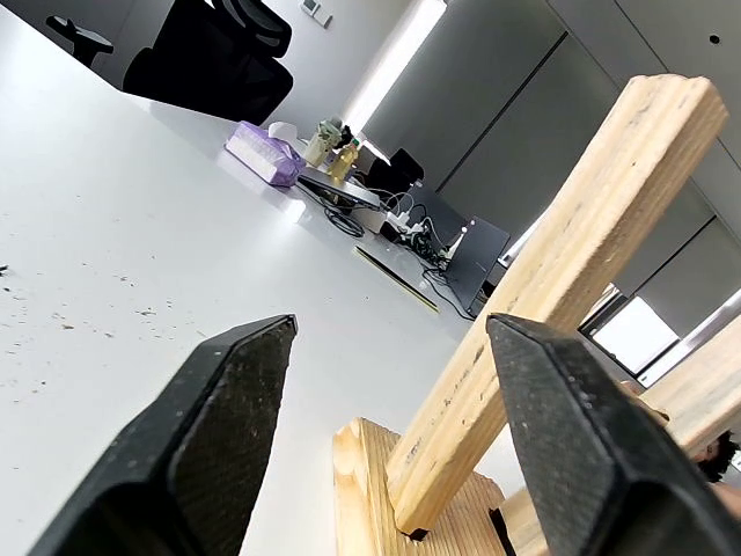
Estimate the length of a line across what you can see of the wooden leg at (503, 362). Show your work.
Actual size ≈ 21.9 cm
Edges: (397, 523), (693, 79)
Size in the image = √((693 − 397)² + (523 − 79)²) = 534 px
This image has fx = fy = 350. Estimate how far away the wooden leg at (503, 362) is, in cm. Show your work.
Distance from the camera = focal length × actual size ÷ size in the image = 350 × 21.9 ÷ 534 = 14.4 cm
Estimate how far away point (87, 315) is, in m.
0.17
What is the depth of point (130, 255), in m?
0.22
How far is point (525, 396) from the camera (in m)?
0.08
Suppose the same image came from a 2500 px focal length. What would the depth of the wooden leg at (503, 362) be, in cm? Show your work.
Distance from the camera = focal length × actual size ÷ size in the image = 2500 × 21.9 ÷ 534 = 102.5 cm
